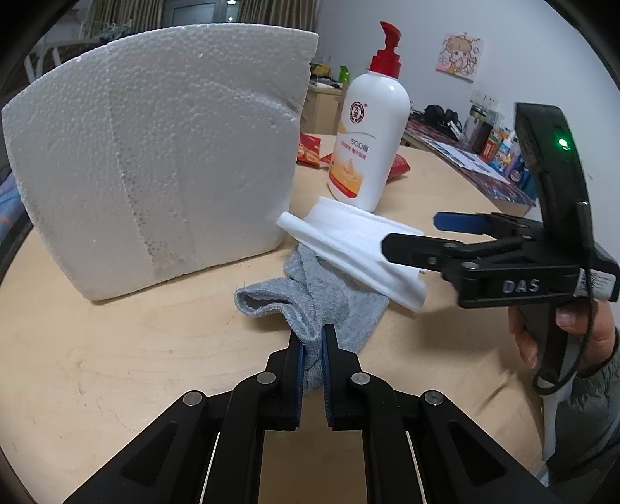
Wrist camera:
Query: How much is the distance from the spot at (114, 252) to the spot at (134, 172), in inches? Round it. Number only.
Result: 2
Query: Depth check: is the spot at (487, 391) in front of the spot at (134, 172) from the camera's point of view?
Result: no
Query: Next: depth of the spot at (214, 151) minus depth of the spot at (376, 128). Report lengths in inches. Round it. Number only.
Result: -3
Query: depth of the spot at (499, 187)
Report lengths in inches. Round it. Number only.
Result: 20
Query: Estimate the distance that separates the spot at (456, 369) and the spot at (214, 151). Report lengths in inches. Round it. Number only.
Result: 8
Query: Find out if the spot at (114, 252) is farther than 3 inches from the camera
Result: yes
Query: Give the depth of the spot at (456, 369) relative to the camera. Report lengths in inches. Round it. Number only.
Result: 6
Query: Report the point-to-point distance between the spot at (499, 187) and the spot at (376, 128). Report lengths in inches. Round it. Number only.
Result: 24
